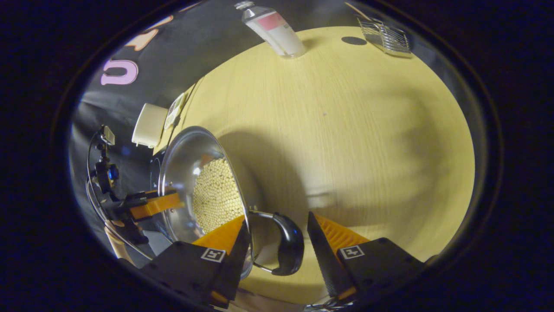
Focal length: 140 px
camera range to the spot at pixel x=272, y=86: 8.5 in
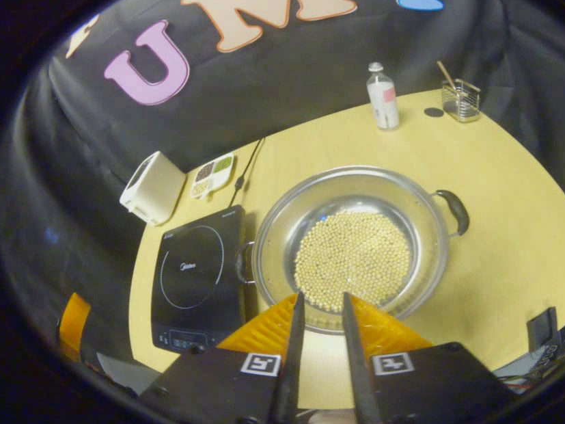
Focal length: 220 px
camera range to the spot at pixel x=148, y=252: 24.8 in
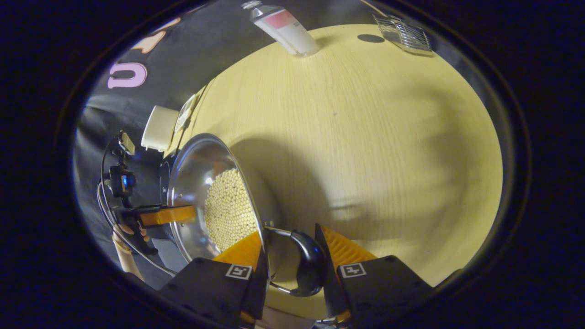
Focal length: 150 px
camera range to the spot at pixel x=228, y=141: 10.2 in
